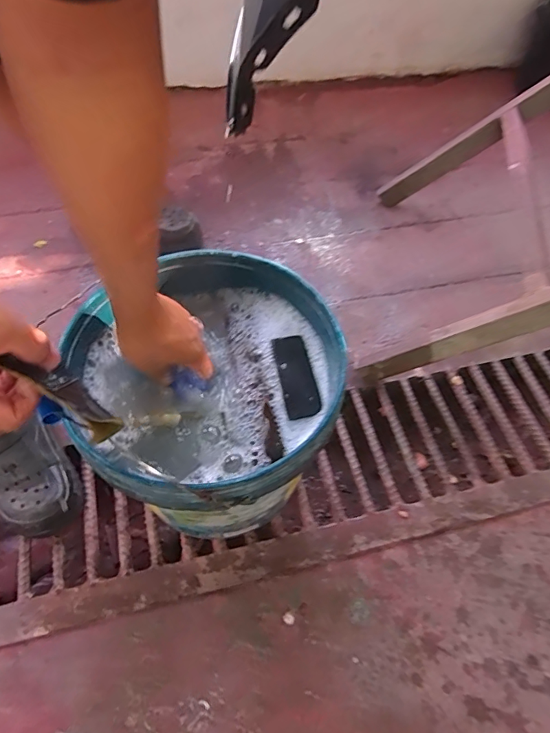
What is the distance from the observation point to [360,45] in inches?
60.55

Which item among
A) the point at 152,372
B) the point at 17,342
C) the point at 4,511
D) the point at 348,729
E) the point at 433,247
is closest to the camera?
the point at 17,342

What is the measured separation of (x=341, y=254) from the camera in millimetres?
1037

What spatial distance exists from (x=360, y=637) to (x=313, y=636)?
0.226 ft

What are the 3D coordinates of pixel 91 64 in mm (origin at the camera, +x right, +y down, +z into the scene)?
(-103, -169, 257)

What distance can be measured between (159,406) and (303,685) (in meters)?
0.430

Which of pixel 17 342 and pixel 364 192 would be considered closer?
pixel 17 342

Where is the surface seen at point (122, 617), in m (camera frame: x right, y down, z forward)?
(-0.213, 0.352, 0.643)

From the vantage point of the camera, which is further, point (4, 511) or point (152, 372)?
point (4, 511)

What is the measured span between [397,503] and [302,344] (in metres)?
0.345

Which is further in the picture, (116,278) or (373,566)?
(373,566)

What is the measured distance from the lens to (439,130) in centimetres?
143.3

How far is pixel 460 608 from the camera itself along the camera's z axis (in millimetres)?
685

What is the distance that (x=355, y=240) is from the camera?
1063 millimetres

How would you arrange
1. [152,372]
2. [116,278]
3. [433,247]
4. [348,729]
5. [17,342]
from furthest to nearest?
1. [433,247]
2. [348,729]
3. [152,372]
4. [116,278]
5. [17,342]

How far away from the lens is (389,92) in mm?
1477

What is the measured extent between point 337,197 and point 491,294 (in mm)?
438

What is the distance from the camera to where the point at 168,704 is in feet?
1.990

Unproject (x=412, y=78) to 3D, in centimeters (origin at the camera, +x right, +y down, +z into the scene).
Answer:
(46.7, -97.4, 155.4)

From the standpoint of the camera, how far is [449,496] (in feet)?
2.486

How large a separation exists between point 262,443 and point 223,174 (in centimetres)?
88.8

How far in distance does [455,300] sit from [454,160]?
0.331 meters

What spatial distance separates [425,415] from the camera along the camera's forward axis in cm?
83.9
